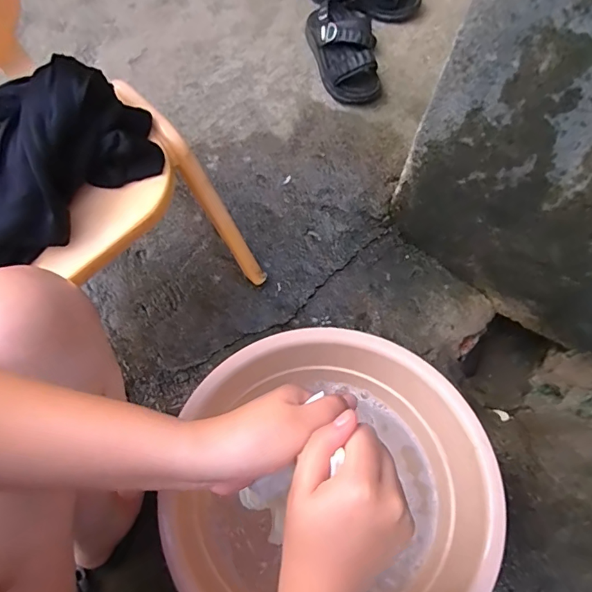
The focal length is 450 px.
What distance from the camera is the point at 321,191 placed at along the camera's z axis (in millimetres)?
872

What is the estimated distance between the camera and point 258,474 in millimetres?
273

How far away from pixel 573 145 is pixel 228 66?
655 mm

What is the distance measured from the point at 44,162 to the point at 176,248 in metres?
0.378

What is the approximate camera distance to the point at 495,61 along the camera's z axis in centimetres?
57.1

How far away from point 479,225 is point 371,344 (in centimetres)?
27.4

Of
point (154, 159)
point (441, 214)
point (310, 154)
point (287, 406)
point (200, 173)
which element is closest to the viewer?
point (287, 406)

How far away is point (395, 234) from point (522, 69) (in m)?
0.347

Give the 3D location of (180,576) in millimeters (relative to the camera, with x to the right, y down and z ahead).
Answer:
(-140, 341, 501)

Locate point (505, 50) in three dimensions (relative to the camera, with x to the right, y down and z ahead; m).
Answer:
(0.235, -0.272, 0.557)

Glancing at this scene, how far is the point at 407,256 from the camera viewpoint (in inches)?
33.93

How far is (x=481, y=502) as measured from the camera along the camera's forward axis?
579mm

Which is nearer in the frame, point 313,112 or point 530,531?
point 530,531

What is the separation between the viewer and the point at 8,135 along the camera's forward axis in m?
0.472

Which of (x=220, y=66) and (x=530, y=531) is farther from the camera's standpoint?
(x=220, y=66)

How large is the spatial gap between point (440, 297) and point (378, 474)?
0.628 m

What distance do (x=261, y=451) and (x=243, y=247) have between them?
52.3 centimetres

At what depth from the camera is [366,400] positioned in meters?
0.731

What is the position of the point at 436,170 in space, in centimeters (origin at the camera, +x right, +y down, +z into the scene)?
(21.2, -18.7, 72.4)

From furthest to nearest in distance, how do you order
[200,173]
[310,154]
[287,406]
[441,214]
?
[310,154]
[441,214]
[200,173]
[287,406]

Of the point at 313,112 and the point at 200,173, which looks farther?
the point at 313,112

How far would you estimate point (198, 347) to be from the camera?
31.43 inches

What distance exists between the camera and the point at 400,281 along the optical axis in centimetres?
85.1
